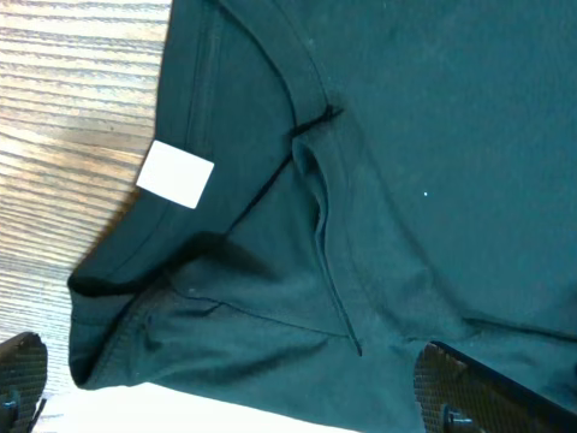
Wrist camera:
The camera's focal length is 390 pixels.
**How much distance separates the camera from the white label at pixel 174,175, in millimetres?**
Estimated at 217 millimetres.

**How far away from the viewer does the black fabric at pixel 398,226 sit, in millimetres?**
Somewhere near 238 millimetres.

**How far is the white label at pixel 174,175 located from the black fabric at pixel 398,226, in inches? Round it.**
Around 5 inches.

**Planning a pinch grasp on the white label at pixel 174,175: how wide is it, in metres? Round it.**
Something like 0.04 metres.

